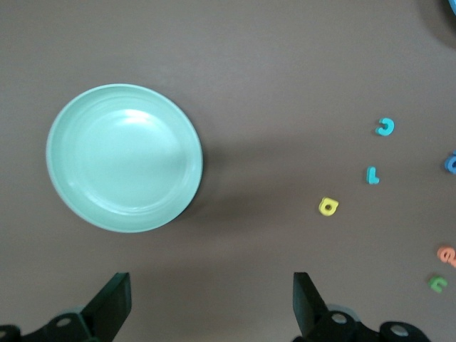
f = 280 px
The plate at 124,152 appears at a camera distance of 378 millimeters.
The real-world width of the plate at 124,152 is close to 198 millimeters.
